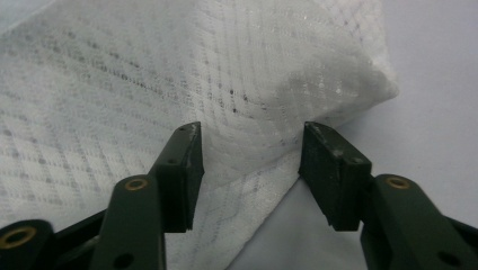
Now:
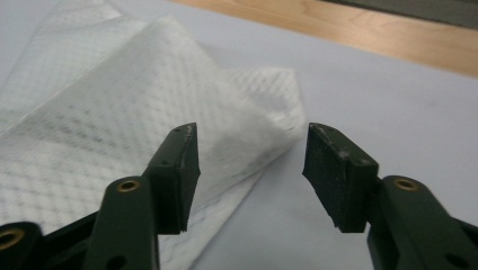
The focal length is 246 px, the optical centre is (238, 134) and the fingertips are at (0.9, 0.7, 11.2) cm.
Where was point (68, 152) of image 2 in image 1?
[80, 89]
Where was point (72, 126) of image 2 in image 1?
[86, 51]
